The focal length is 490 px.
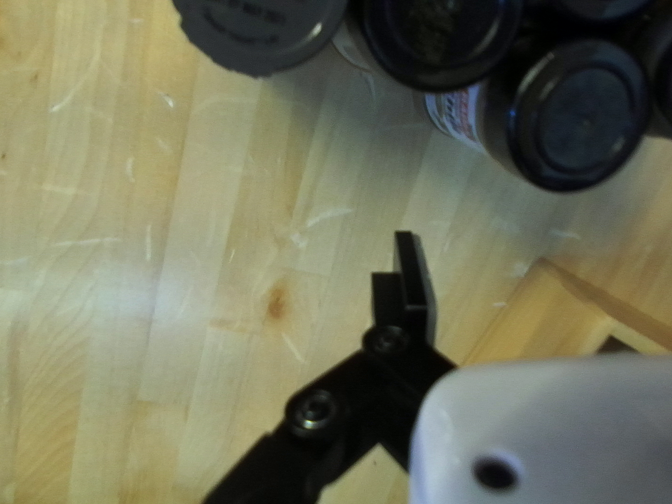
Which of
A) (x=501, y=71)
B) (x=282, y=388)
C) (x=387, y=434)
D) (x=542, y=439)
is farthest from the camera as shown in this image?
(x=282, y=388)

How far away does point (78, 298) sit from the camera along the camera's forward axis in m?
0.255

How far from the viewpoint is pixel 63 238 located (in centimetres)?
24.2

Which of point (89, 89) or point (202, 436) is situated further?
point (202, 436)

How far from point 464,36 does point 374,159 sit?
12.2 centimetres

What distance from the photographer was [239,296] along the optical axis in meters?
0.265

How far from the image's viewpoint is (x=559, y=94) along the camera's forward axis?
13.1cm

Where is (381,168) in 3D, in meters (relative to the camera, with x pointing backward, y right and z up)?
(-0.247, 0.023, 0.042)

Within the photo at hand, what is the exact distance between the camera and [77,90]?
0.217 meters

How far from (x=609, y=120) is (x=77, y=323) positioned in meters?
0.256

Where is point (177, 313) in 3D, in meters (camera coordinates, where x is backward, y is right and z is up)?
(-0.265, -0.084, -0.033)

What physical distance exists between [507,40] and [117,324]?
0.229 meters

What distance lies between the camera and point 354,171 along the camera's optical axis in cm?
24.6

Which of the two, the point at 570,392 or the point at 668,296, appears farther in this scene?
the point at 668,296

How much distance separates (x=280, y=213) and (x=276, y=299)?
4.9 centimetres

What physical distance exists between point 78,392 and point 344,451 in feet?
0.732

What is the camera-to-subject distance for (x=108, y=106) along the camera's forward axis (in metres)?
0.221

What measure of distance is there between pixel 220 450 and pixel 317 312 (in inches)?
4.32

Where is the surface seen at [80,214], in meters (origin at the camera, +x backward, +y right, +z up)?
(-0.238, -0.121, 0.018)

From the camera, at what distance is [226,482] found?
9.4 cm

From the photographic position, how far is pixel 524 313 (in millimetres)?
271

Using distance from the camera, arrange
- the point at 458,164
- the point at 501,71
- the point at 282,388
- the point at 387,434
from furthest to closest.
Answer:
1. the point at 282,388
2. the point at 458,164
3. the point at 501,71
4. the point at 387,434

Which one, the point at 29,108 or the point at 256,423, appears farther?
the point at 256,423
